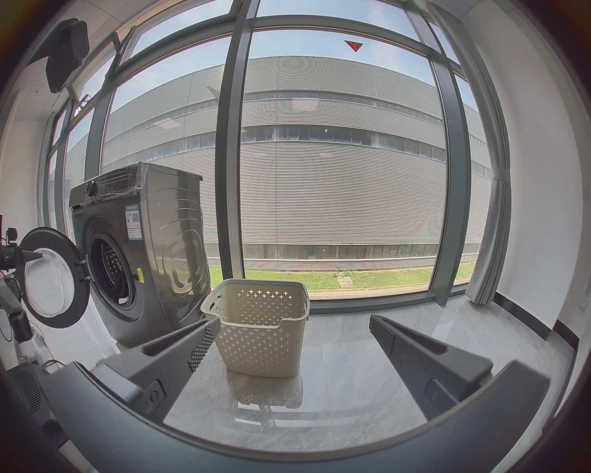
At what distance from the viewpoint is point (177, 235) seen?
54.5 cm

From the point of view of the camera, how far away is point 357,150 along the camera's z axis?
798mm

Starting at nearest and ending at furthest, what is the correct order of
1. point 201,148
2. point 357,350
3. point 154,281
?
point 154,281
point 357,350
point 201,148

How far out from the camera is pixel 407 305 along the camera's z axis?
0.96 m

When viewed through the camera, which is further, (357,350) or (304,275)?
(304,275)

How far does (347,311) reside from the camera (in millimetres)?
959

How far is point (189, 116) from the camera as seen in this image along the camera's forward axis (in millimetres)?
772

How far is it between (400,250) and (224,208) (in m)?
1.09

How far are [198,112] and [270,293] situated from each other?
116.4cm

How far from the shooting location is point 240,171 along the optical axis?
0.84 metres

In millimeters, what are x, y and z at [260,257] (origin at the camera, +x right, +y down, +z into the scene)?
(-203, 127, 943)

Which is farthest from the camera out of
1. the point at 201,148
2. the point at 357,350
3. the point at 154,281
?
the point at 201,148

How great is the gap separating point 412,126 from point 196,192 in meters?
1.31

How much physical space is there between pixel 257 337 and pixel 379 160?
1.04 meters

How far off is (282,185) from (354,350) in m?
0.94

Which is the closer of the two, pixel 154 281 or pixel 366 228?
pixel 154 281

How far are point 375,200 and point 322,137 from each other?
0.47 metres

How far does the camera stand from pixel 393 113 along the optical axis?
2.387ft

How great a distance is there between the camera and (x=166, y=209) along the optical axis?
0.47 m

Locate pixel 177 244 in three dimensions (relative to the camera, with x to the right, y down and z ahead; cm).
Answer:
(-45.8, 3.4, 54.2)

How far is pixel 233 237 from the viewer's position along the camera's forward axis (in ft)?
2.69

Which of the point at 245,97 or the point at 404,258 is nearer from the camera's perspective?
the point at 245,97

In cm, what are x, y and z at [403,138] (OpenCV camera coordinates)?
(66.4, -59.8, 76.7)
